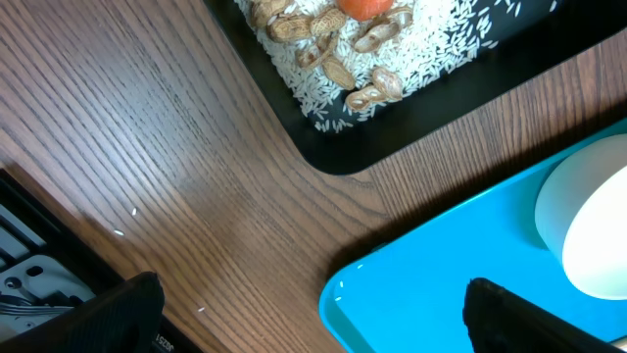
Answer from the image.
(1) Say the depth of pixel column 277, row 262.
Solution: 9.7 inches
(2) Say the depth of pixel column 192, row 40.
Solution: 6.7 inches
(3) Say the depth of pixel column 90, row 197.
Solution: 8.1 inches
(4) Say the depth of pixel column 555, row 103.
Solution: 8.2 inches
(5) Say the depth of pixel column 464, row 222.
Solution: 9.6 inches
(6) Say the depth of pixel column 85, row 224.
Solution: 8.5 inches
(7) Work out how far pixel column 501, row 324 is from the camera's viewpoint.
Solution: 3.1 inches
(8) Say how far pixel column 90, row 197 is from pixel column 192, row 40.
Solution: 4.9 inches
